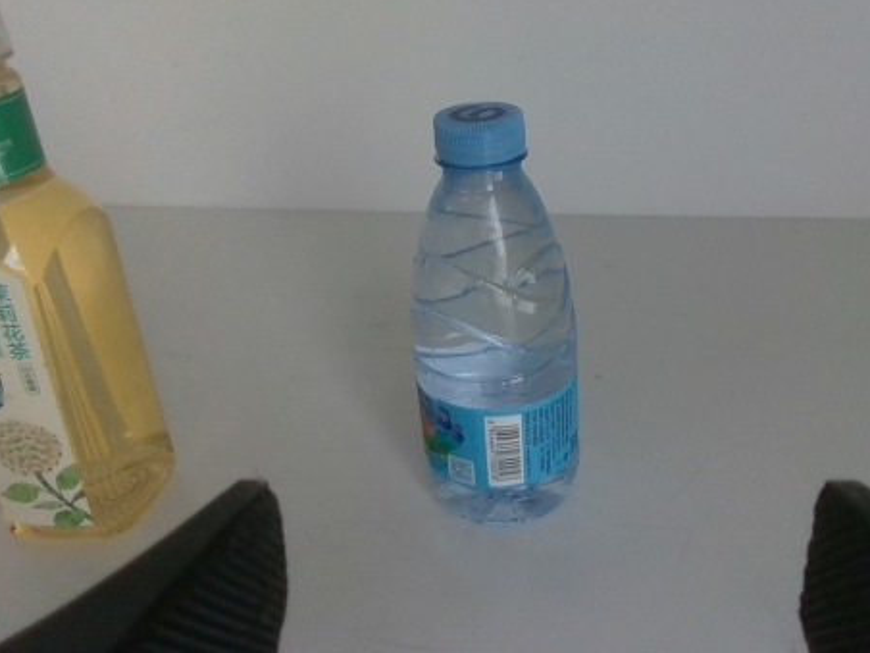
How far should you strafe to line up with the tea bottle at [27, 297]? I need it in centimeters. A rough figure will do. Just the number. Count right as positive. -17
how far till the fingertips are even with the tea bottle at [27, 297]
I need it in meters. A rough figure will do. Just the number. 0.18
